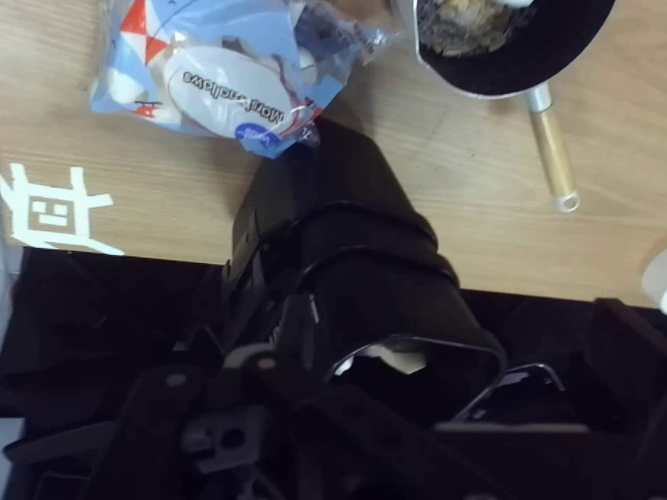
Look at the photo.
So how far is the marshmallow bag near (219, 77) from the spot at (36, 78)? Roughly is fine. Somewhere around 17 cm.
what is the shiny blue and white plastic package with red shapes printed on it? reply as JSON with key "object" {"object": "bag of marshmallows"}
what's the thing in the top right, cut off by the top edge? It's a dark-lined saucepan with a wooden handle.
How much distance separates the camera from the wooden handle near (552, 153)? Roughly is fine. It's 47 cm away.
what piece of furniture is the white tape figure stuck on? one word table
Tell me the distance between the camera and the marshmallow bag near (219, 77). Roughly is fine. Somewhere near 37 cm.
